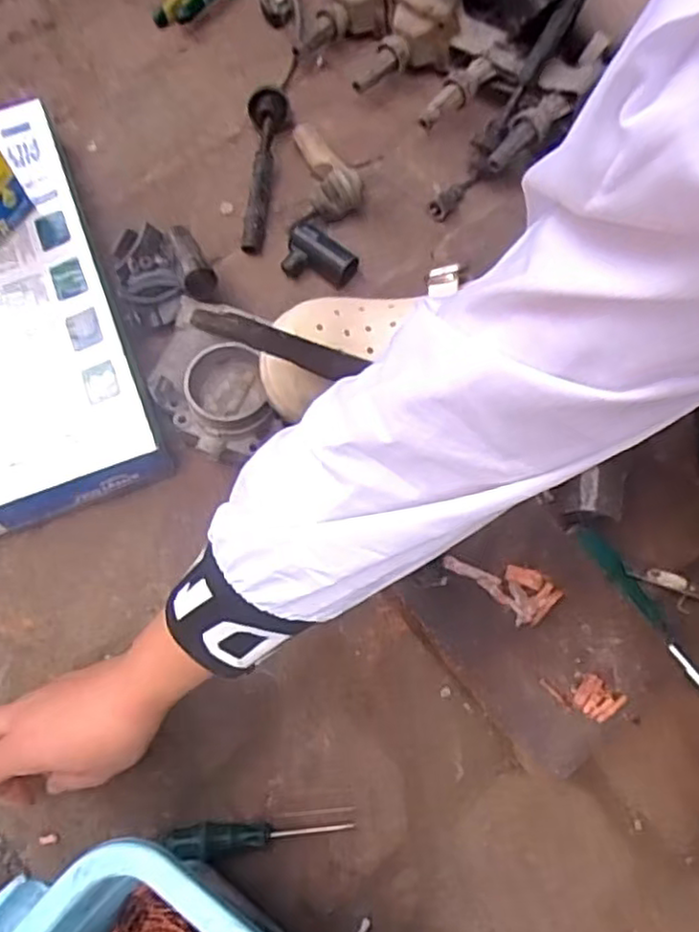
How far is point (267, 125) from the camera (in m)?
0.64
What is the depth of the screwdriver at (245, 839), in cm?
45.6
